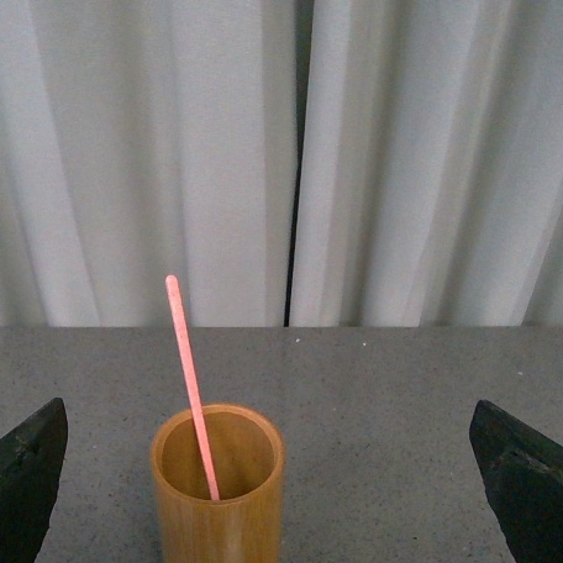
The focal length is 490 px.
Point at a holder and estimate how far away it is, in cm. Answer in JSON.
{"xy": [217, 505], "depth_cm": 25.7}
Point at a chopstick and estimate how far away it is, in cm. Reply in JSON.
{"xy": [189, 384], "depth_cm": 31.5}
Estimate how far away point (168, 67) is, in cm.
51.4
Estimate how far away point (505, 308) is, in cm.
63.6
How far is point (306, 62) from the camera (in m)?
0.517
